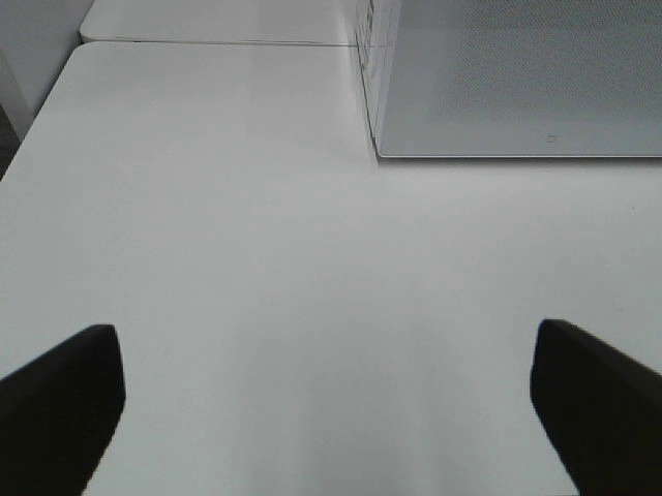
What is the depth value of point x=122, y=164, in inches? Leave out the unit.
20.2
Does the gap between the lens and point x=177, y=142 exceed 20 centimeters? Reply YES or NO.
YES
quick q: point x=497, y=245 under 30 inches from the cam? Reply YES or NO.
YES
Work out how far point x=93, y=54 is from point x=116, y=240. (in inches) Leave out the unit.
12.9
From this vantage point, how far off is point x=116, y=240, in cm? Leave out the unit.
44.4
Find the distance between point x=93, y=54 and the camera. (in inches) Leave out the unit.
25.5
